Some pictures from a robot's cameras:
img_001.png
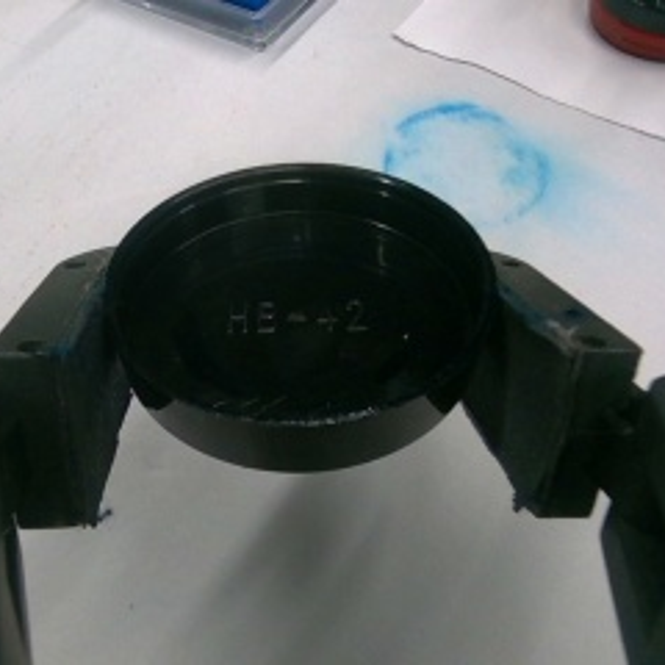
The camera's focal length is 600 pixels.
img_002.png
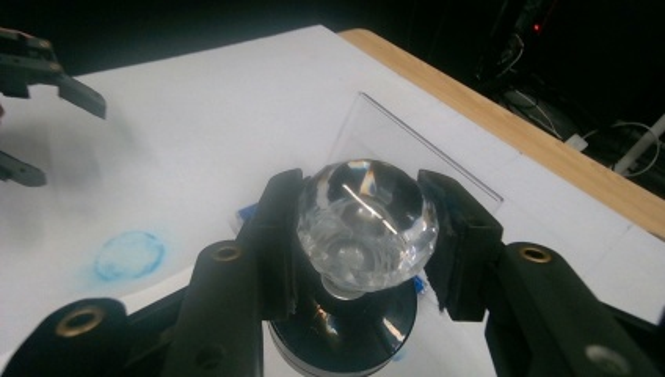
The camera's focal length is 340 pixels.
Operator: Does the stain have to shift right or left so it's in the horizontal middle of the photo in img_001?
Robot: Left.
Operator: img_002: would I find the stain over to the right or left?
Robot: Left.
